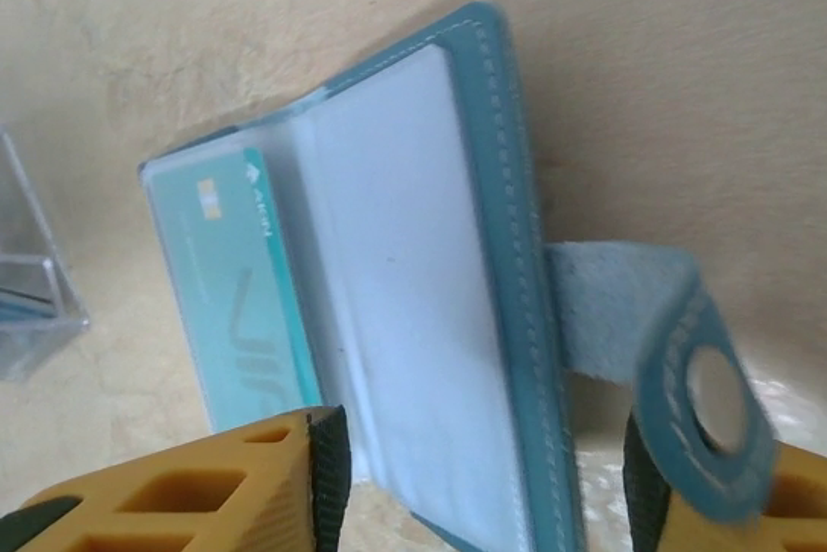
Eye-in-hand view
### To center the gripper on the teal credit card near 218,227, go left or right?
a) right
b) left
b

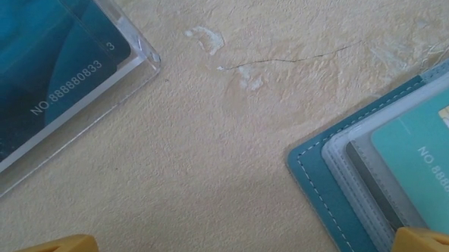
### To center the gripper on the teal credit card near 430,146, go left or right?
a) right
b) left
a

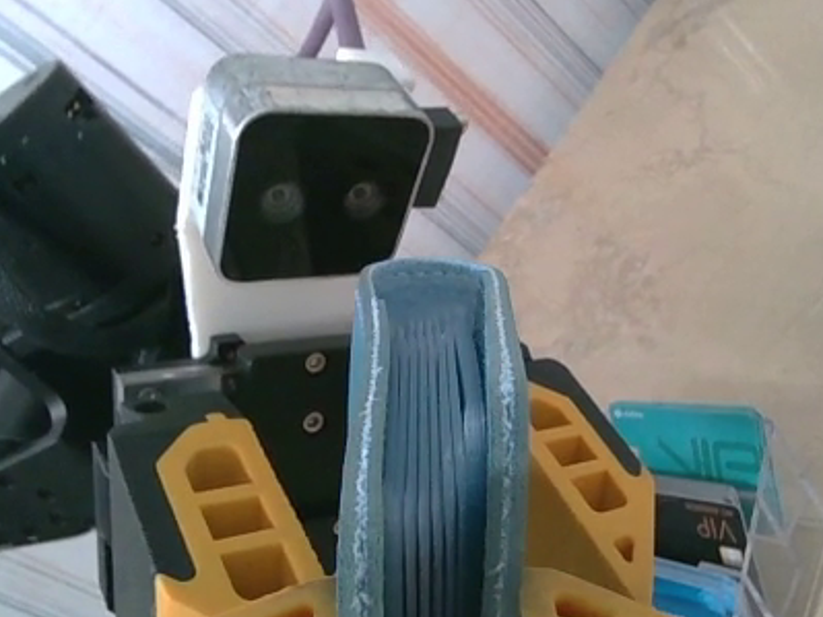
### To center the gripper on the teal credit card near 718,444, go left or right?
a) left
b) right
b

